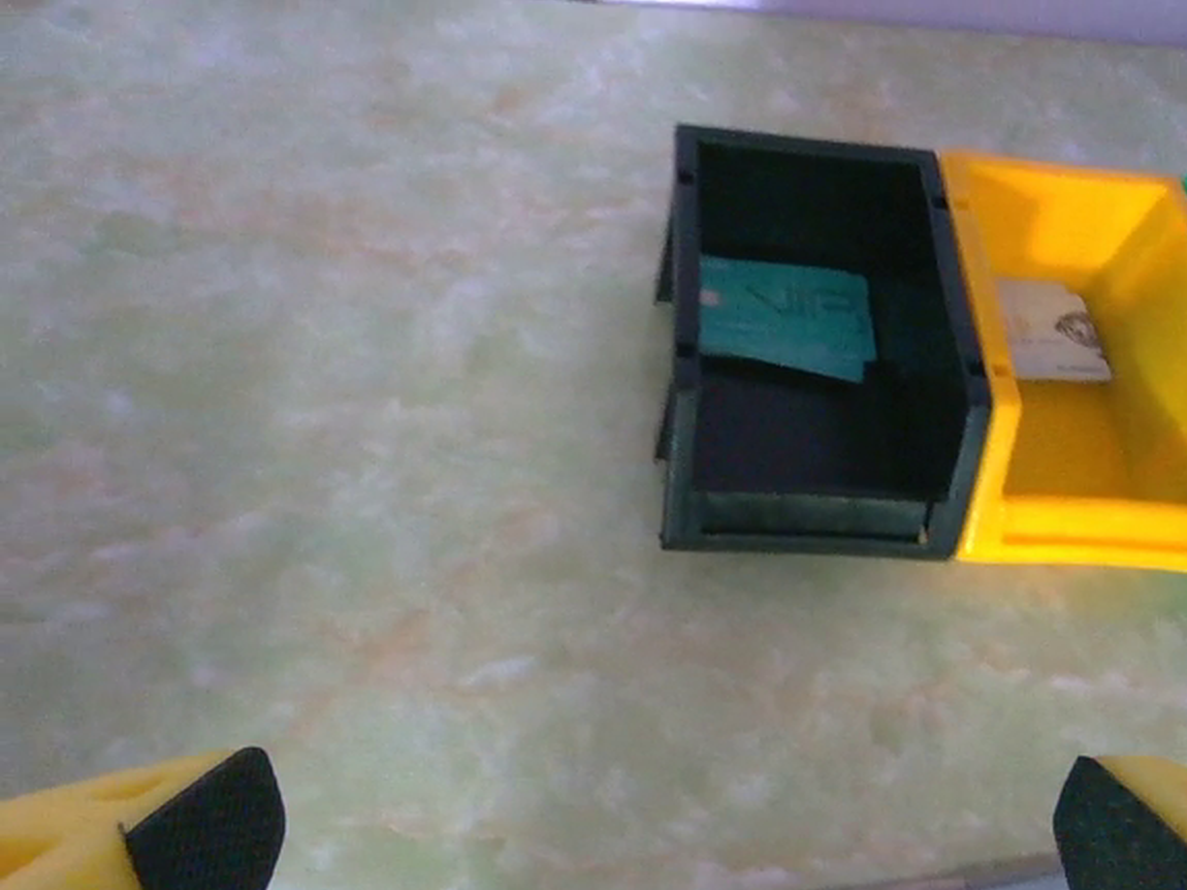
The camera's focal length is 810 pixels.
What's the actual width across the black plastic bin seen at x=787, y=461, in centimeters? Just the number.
11.9
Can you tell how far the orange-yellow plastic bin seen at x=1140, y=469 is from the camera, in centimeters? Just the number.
38.0
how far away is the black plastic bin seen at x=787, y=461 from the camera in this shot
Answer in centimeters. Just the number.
36.6
